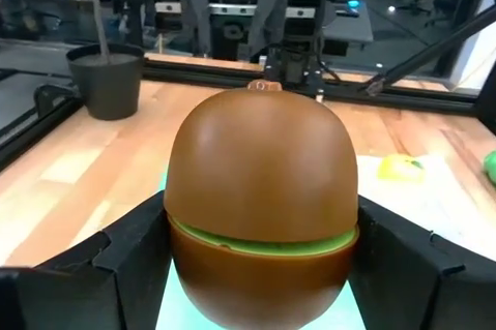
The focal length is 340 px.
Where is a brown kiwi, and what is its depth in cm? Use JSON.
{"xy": [264, 201], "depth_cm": 6.9}
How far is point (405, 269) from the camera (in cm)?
6.6
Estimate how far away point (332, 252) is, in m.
0.073
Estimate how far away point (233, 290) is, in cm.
7.5
